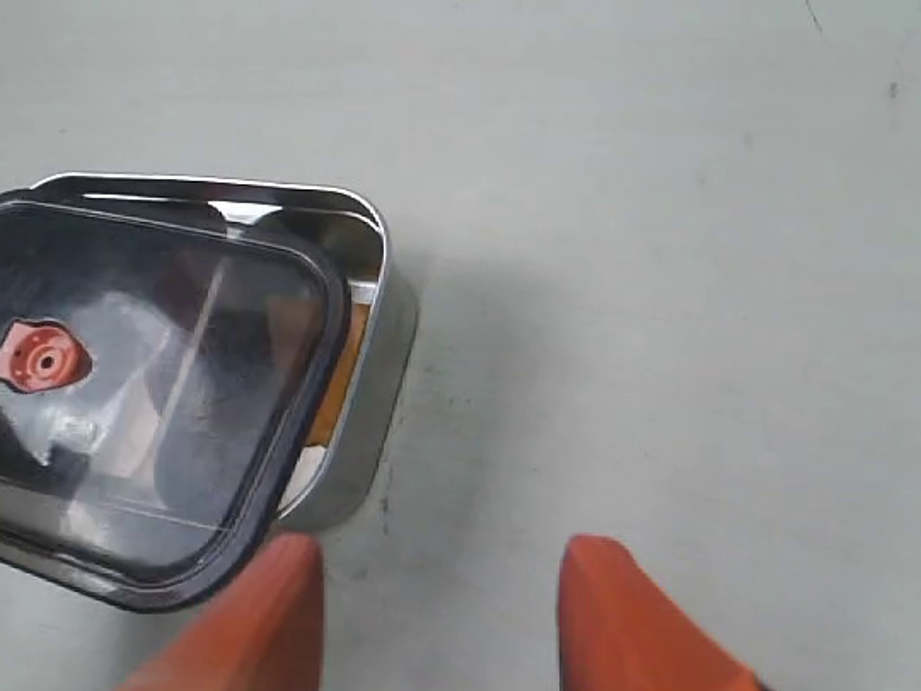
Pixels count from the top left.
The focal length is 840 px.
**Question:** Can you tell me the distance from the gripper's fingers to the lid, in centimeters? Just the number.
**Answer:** 20.7

